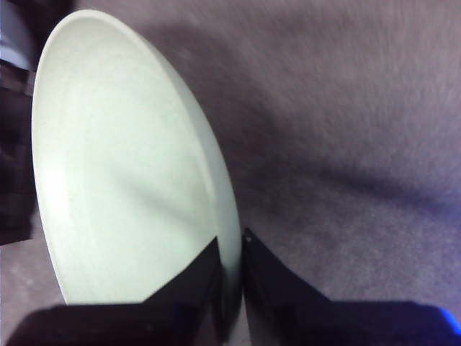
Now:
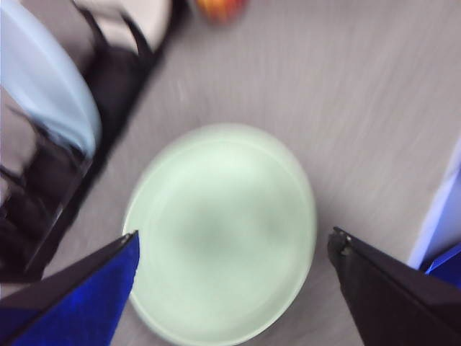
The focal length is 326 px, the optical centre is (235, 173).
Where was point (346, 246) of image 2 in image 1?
on the gripper
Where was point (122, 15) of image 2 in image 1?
out of view
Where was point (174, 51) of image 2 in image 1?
out of view
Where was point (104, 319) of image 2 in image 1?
on the gripper
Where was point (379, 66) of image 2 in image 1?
out of view
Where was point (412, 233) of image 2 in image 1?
out of view
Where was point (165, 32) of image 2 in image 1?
out of view
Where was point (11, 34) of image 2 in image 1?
out of view
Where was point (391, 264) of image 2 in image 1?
on the gripper
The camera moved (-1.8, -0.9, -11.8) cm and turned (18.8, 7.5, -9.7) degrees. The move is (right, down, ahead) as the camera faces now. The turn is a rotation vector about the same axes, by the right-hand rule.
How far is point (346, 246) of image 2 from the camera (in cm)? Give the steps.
Match in image 1: it moves with the camera, so can't triangulate
Depth by eye: about 11.5 cm
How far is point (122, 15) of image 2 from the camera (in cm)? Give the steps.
Match in image 1: out of view, so can't triangulate
Depth by eye: about 38.8 cm
